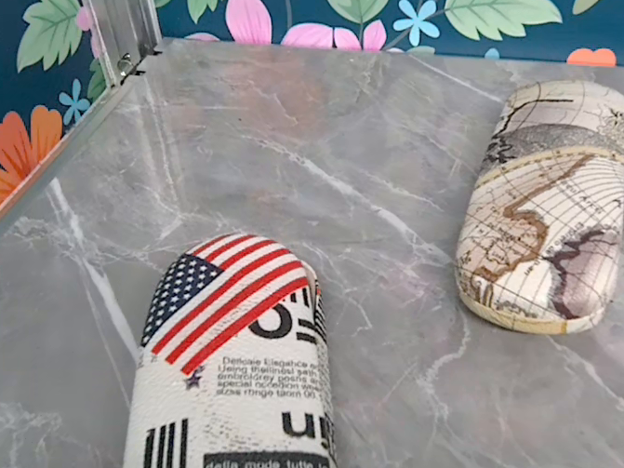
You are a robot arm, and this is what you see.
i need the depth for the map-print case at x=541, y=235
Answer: roughly 235 mm
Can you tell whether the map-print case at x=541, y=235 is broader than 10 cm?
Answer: no
